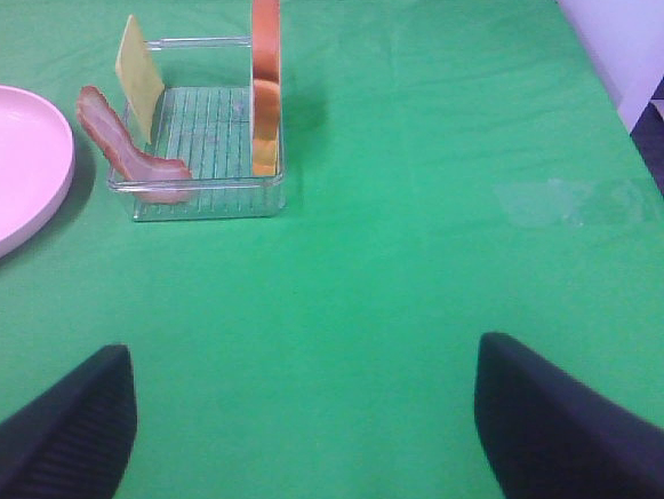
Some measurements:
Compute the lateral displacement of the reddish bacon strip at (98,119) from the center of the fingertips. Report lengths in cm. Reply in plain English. The lateral offset of the reddish bacon strip at (98,119) from the gripper fingertips is 13.8 centimeters to the left.
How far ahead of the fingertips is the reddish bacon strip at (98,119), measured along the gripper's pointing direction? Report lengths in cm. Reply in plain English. The approach-axis offset between the TCP and the reddish bacon strip at (98,119) is 32.0 centimeters.
